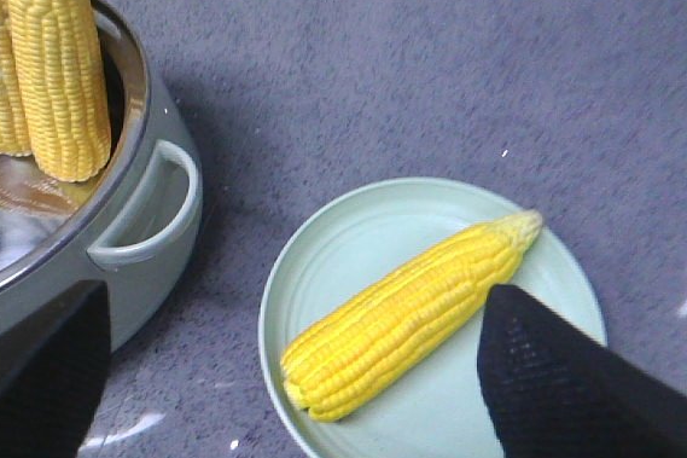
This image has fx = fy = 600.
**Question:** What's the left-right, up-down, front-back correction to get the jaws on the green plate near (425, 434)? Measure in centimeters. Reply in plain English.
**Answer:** It's 7.0 centimeters to the right, 18.3 centimeters down and 16.1 centimeters forward.

